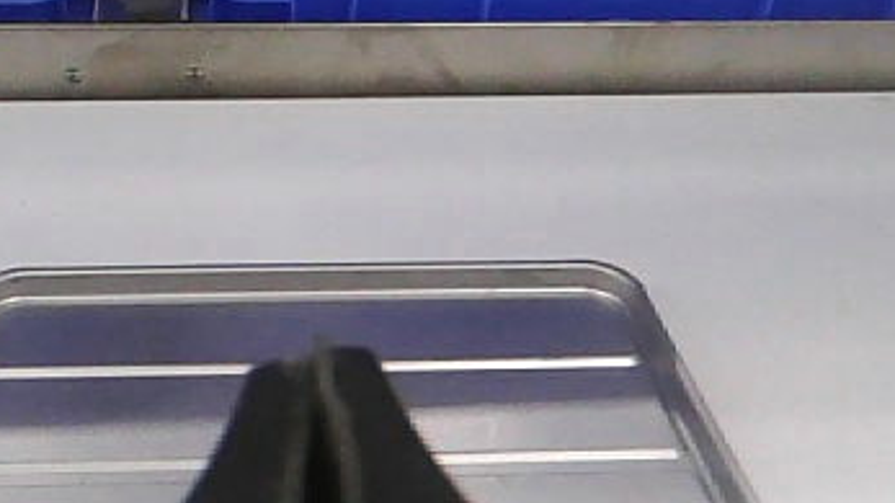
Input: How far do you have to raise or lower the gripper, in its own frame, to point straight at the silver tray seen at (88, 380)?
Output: down by 156 millimeters
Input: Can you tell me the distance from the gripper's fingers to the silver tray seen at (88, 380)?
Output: 306 millimeters
